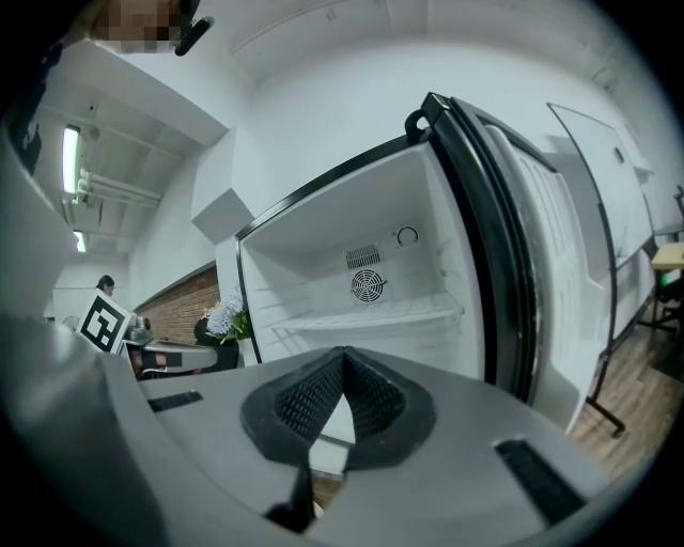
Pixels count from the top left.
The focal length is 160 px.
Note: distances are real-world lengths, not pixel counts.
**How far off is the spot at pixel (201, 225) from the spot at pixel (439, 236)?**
About 1106 mm.

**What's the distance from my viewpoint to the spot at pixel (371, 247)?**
That's 388 mm.

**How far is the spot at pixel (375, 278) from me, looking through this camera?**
Maybe 383 mm.

